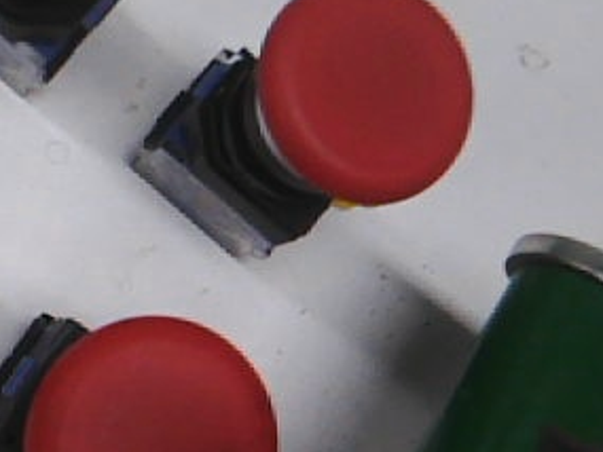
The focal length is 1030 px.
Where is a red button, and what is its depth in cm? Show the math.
Pixel: (151, 425)
Endpoints: (26, 447), (276, 447)
Apparent size = 276 - 26 = 250 px
Real size ~ 3.8 cm
Depth = focal length * real size / apparent size = 1030 * 3.8 / 250 = 15.7 cm
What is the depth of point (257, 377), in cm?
16.1
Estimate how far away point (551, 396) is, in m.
0.179
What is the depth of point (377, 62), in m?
0.171
